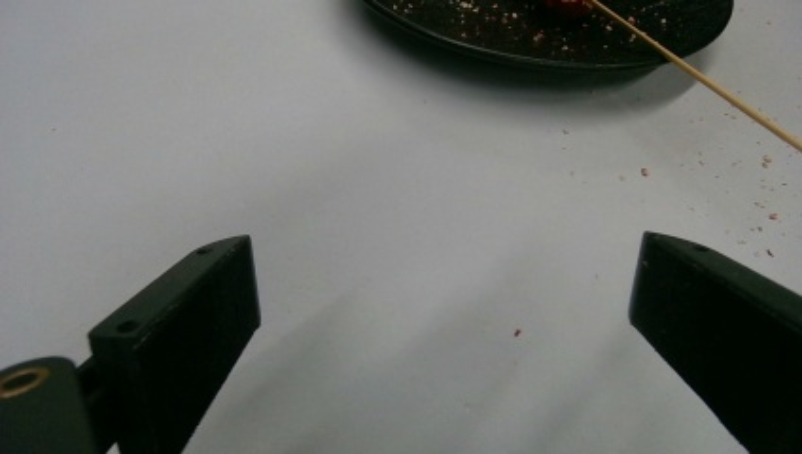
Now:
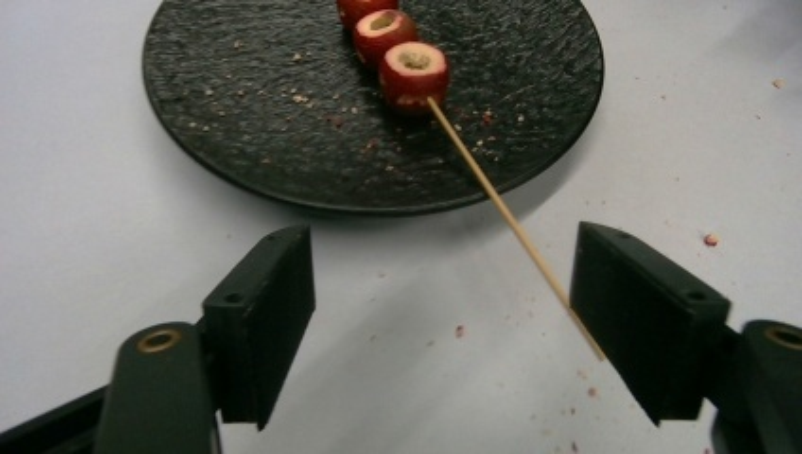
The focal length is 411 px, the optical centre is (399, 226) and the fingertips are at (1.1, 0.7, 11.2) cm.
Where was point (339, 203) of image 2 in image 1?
[506, 49]
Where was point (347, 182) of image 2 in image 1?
[511, 29]
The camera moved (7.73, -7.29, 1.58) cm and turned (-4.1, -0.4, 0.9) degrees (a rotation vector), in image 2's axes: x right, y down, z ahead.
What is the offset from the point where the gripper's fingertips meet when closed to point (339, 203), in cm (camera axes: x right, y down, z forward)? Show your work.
In image 1: (506, 49)
Lens distortion: small
Without the rotation = (506, 49) rotated by (4.1, 0.4, -0.9) degrees = (510, 11)
Parallax in y = 11 - 203 = -192 px
Pixels from centre = 11 - 226 = -215 px
Depth = (focal length * move down - pixels from centre * move ahead) / parallax = (411 * (-7.29) - (-215) * 1.58) / (-192) = (-2996.19 - (-339.7)) / (-192) = -2656.49 / (-192) = 13.8 cm
Right of the camera = (x - centre x) * depth / focal length = (339 - 399) * 13.8 / 411 = -2.0 cm
Down from the camera = (y - centre y) * depth / focal length = (203 - 226) * 13.8 / 411 = -0.8 cm
From the fingertips = (right, down, depth) - fingertips = (-2.0, -0.8, 13.8) - (1.1, 0.7, 11.2) = (-3.1, -1.5, 2.6) cm
Between the fingers? no
